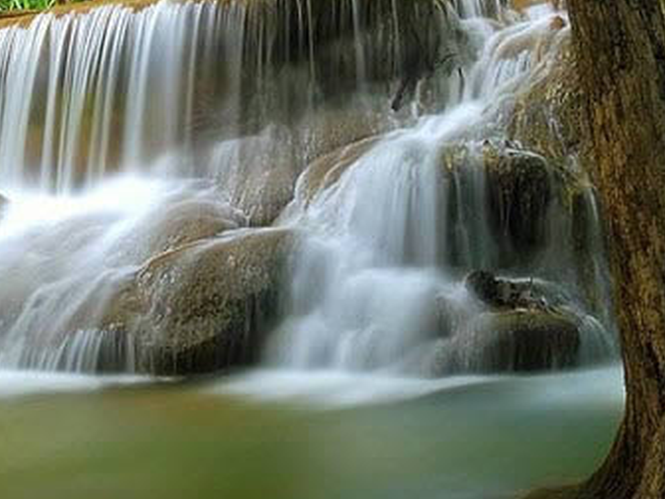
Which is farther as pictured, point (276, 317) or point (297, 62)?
point (297, 62)

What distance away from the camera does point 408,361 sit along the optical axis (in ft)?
22.8

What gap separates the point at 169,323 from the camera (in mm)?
7025

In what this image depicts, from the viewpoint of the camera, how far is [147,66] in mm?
10461

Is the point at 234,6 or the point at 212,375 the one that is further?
the point at 234,6

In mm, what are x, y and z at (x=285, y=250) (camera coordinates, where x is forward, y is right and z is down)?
(7475, -327, 1)

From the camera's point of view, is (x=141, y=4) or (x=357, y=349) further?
(x=141, y=4)

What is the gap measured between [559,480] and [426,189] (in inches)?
138

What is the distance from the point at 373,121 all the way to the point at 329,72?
71cm

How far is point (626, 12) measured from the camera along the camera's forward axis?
308 centimetres

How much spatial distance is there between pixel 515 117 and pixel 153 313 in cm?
358

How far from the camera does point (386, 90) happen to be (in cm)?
1014

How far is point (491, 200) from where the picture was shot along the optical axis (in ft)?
25.6

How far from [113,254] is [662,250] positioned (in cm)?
552

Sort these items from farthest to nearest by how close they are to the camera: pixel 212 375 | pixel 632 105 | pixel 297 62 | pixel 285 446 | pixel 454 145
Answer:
1. pixel 297 62
2. pixel 454 145
3. pixel 212 375
4. pixel 285 446
5. pixel 632 105

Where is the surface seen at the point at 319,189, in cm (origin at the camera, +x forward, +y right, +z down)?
(864, -11, -48)

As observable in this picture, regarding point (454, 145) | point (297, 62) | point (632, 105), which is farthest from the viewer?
point (297, 62)

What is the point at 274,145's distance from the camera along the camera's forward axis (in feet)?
32.2

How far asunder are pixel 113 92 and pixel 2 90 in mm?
1487

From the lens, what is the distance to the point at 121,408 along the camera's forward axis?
6.03 m

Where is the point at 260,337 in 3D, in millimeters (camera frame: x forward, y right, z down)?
(7156, -482, 563)

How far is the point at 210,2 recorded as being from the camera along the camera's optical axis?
408 inches

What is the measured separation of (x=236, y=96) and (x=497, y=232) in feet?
11.1
